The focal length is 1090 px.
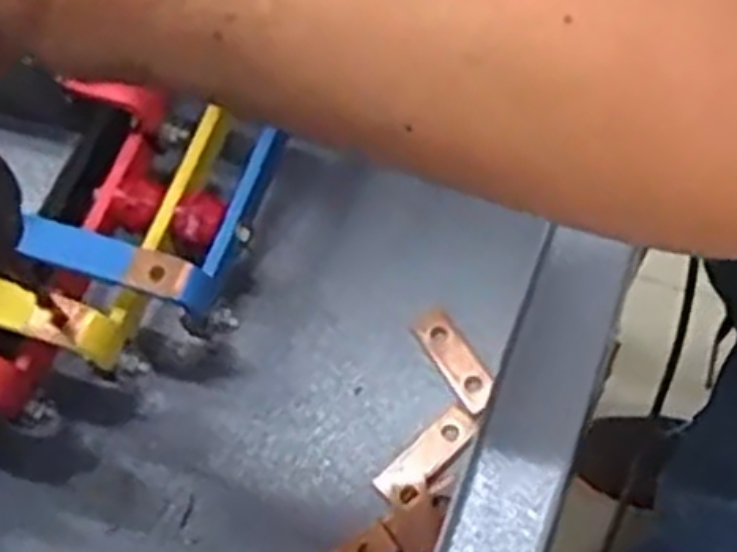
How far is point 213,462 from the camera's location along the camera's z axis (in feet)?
1.823

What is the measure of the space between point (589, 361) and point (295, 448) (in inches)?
8.09

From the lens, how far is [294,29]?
26.2cm

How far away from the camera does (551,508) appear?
376 millimetres

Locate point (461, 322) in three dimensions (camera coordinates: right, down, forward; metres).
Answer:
(0.051, 0.026, 0.567)

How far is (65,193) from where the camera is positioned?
1.920 feet

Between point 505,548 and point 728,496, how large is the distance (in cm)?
28.8

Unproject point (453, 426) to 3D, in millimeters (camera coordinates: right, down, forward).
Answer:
(45, 77, 542)

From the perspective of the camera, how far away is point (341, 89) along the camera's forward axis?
0.885ft

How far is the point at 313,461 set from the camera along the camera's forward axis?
1.804 ft

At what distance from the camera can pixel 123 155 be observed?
571mm

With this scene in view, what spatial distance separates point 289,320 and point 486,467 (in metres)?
0.219

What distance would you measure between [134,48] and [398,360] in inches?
12.42

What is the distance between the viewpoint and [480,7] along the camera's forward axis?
262mm

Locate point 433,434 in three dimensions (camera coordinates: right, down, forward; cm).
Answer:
(3.4, 8.1, 54.3)

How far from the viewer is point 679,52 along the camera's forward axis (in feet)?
0.855

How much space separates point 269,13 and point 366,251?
0.336 metres
